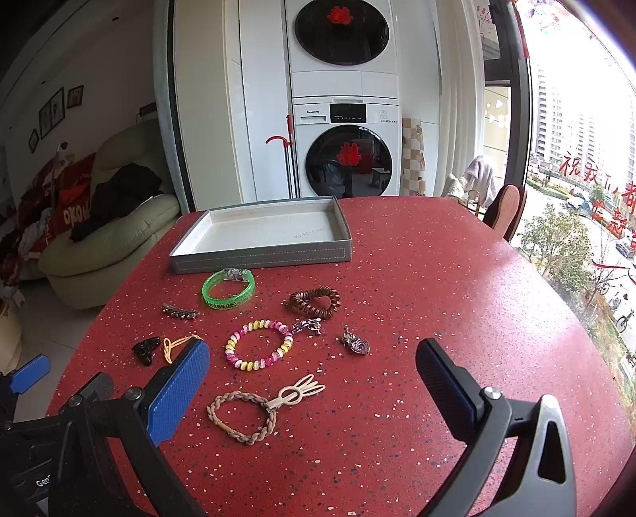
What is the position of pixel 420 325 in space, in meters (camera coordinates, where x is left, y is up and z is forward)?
(-0.122, -0.060, 0.249)

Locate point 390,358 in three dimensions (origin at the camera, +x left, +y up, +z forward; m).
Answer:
(-0.077, -0.084, 0.219)

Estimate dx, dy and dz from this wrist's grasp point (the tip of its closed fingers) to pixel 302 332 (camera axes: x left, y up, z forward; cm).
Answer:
(1.1, -2.8, 12.7)

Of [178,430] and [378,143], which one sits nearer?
[178,430]

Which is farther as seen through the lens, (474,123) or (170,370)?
(474,123)

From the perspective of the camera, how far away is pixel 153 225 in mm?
876

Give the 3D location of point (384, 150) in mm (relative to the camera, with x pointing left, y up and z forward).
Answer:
(-410, 678, 1212)

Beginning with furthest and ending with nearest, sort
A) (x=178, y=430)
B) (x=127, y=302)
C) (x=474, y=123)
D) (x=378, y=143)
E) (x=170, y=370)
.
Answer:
(x=378, y=143) → (x=474, y=123) → (x=127, y=302) → (x=178, y=430) → (x=170, y=370)

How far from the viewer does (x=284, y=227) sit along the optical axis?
46.5cm

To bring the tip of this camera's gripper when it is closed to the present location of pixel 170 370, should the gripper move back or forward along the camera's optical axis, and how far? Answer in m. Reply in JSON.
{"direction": "back", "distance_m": 0.051}

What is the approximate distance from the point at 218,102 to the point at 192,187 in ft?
1.433

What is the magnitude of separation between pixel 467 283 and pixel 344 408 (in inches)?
9.68

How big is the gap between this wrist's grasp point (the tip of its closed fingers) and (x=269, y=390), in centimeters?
10.7

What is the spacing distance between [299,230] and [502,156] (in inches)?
77.76

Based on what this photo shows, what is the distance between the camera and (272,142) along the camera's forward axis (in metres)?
1.220

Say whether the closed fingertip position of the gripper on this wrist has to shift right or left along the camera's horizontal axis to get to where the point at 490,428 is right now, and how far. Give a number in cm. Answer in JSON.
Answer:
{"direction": "right", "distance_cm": 5.1}

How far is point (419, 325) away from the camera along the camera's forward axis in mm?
249

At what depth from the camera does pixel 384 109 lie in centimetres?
107.1

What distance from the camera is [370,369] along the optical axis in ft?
0.695

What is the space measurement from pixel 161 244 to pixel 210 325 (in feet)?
1.046

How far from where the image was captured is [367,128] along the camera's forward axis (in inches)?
44.80

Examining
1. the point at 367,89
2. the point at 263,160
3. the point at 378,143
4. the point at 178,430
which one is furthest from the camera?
the point at 263,160

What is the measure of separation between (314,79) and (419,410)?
1385 millimetres

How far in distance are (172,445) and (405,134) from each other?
156.9cm

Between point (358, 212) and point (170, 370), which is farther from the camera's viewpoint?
point (358, 212)

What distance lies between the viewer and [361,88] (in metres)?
1.005

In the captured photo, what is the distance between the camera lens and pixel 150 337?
254 mm
